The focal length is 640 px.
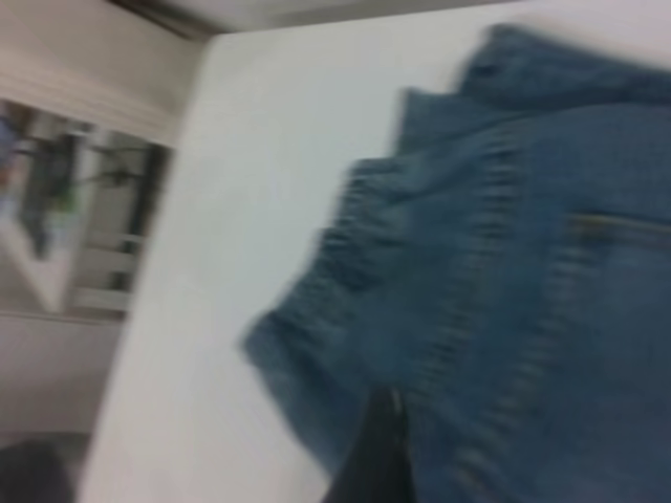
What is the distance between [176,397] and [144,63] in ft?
1.486

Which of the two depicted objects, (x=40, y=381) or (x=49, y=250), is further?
(x=40, y=381)

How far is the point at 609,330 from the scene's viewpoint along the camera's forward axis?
273mm

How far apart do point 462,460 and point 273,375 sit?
198mm

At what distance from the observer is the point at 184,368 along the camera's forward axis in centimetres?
63.2

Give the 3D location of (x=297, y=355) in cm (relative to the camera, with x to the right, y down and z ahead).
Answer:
(-2.3, 7.0, 45.7)

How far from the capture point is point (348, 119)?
48.6 cm

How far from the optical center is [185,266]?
2.212 ft

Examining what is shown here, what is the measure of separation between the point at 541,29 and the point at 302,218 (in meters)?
0.232

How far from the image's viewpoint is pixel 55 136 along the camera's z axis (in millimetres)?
1953

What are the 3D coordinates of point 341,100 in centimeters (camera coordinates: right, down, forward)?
(0.9, -12.3, 49.9)

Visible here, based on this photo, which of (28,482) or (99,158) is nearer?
(99,158)

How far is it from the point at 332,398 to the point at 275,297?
0.127 m

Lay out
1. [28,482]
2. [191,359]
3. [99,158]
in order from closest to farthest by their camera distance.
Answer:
[191,359]
[99,158]
[28,482]

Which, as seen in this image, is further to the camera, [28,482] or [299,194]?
[28,482]

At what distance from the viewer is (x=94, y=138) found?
1626 mm

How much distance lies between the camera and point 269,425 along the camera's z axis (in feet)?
1.627

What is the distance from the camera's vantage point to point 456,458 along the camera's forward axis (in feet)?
1.038

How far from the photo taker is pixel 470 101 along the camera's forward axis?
37.8 centimetres

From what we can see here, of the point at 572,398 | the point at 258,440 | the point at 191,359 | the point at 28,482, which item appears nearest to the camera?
the point at 572,398

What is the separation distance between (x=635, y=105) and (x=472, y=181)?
9.1cm

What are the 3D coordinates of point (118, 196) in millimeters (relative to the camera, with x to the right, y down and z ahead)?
(-540, -157, 1647)

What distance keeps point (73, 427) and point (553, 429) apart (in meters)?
3.455
